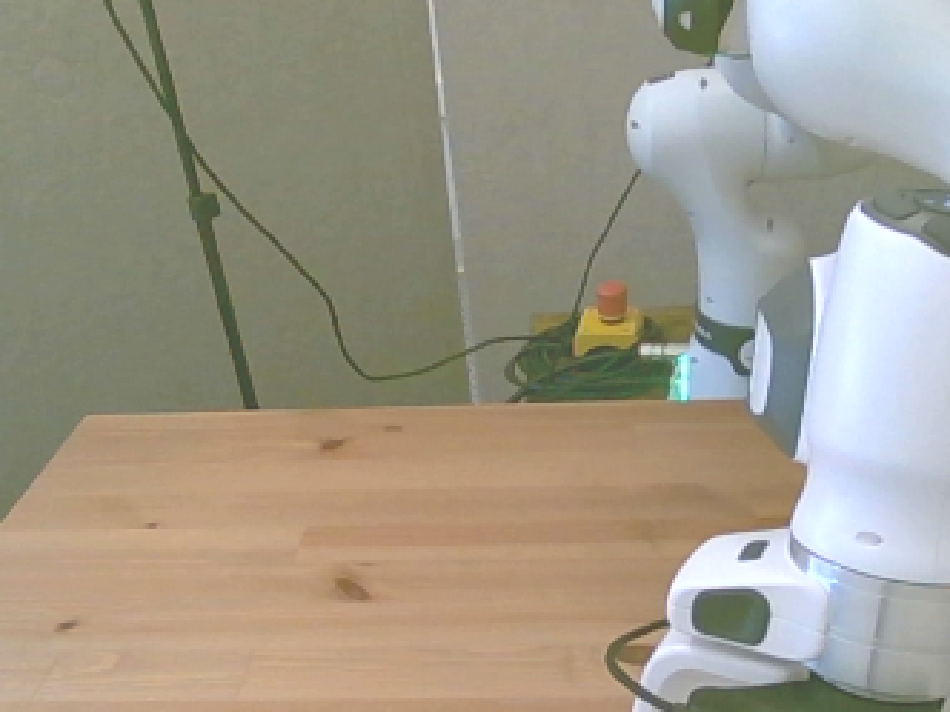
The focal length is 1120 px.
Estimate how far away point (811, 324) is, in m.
0.45
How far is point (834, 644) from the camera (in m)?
0.42
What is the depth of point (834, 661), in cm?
42.4
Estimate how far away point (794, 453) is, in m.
0.46
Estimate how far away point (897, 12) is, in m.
0.56
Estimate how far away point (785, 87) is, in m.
0.60
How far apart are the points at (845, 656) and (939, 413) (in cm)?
9.9
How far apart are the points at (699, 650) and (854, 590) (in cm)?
7.6
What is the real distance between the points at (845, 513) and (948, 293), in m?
0.09
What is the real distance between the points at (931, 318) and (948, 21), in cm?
26.8
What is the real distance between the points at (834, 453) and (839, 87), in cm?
26.8
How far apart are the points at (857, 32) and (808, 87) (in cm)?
3.8
